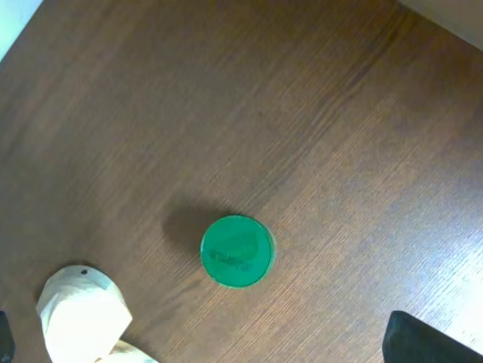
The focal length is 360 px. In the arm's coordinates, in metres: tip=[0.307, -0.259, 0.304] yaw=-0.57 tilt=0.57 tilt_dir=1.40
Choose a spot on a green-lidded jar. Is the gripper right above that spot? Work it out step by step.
Green-lidded jar: at (237, 250)
Where the gripper would land: (266, 262)
Offset right in the image ≈ -0.025 m
Offset up in the image ≈ 0.010 m
Image right, in the arm's axes = (cos(yaw), sin(yaw)) = (cos(-0.57), sin(-0.57)) = (0.842, -0.540)
Image up, in the arm's axes = (-sin(yaw), cos(yaw)) = (0.540, 0.842)
Move = offset right · image right + offset up · image up = -0.025 · (0.842, -0.540) + 0.010 · (0.540, 0.842) = (-0.016, 0.022) m
Target = tip + move = (0.307, -0.259) + (-0.016, 0.022) = (0.291, -0.237) m
Distance to move = √((-0.016)² + 0.022²) = 0.027 m
Lined up (within 0.02 m)? 0.027 ≥ 0.02, so no
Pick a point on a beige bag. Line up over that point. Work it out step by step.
Beige bag: at (89, 333)
Where the gripper would land: (266, 262)
Offset right in the image ≈ -0.191 m
Offset up in the image ≈ -0.084 m
Image right, in the arm's axes = (cos(yaw), sin(yaw)) = (cos(-0.57), sin(-0.57)) = (0.842, -0.540)
Image up, in the arm's axes = (-sin(yaw), cos(yaw)) = (0.540, 0.842)
Move = offset right · image right + offset up · image up = -0.191 · (0.842, -0.540) + (-0.084) · (0.540, 0.842) = (-0.206, 0.032) m
Target = tip + move = (0.307, -0.259) + (-0.206, 0.032) = (0.101, -0.227) m
Distance to move = √((-0.206)² + 0.032²) = 0.208 m
Lined up before the move (within 0.02 m)? 0.208 ≥ 0.02, so no
